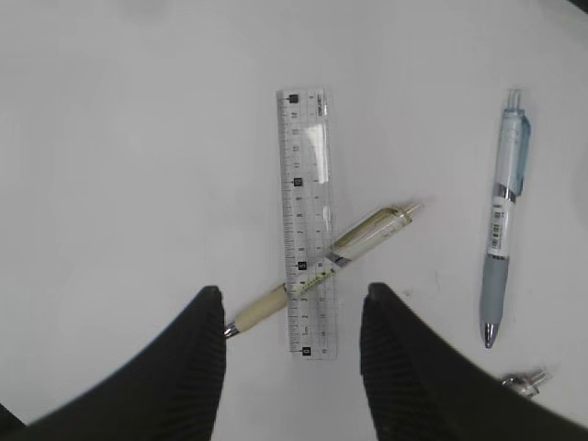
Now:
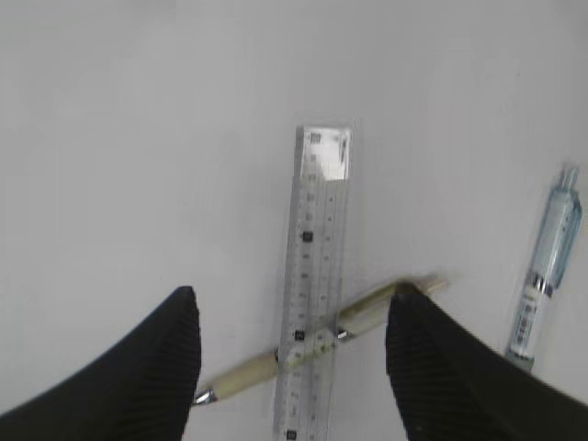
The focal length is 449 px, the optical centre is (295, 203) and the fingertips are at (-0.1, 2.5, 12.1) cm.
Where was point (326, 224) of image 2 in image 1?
[313, 169]
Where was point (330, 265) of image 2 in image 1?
[321, 203]
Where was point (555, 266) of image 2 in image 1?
[514, 175]
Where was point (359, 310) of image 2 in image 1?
[352, 239]
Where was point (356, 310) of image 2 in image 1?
[349, 239]
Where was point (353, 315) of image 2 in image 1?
[346, 243]
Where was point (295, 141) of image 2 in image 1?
[276, 103]
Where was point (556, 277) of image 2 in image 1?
[517, 184]
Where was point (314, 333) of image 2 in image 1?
[315, 262]
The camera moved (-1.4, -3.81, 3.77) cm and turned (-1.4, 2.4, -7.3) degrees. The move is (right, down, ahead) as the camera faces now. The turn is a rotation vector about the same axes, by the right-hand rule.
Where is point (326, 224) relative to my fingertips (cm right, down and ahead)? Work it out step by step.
In image 1: (313, 169)
Lens distortion: small
With the camera's turn undone = (313, 169) rotated by (1.4, -2.4, 7.3) degrees = (299, 159)
Disparity in y = 159 - 224 = -65 px
Pixels from centre = 159 - 203 = -44 px
Depth = (focal length × move down - pixels from centre × move ahead) / disparity = (449 × (-3.81) - (-44) × 3.77) / (-65) = (-1710.69 - (-165.88)) / (-65) = -1544.81 / (-65) = 23.8 cm
Right of the camera = (x - centre x) × depth / focal length = (326 - 295) × 23.8 / 449 = 1.6 cm
Down from the camera = (y - centre y) × depth / focal length = (224 - 203) × 23.8 / 449 = 1.1 cm
Offset = (right, down, depth) - fingertips = (1.6, 1.1, 23.8) - (-0.1, 2.5, 12.1) = (1.7, -1.4, 11.7) cm
Between the fingers? no
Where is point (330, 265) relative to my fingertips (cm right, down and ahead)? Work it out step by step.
In image 1: (321, 203)
Lens distortion: small
With the camera's turn undone = (321, 203) rotated by (1.4, -2.4, 7.3) degrees = (303, 194)
Disparity in y = 194 - 265 = -71 px
Pixels from centre = 194 - 203 = -9 px
Depth = (focal length × move down - pixels from centre × move ahead) / disparity = (449 × (-3.81) - (-9) × 3.77) / (-71) = (-1710.69 - (-33.93)) / (-71) = -1676.76 / (-71) = 23.6 cm
Right of the camera = (x - centre x) × depth / focal length = (330 - 295) × 23.6 / 449 = 1.8 cm
Down from the camera = (y - centre y) × depth / focal length = (265 - 203) × 23.6 / 449 = 3.3 cm
Offset = (right, down, depth) - fingertips = (1.8, 3.3, 23.6) - (-0.1, 2.5, 12.1) = (1.9, 0.8, 11.5) cm
Between the fingers? no
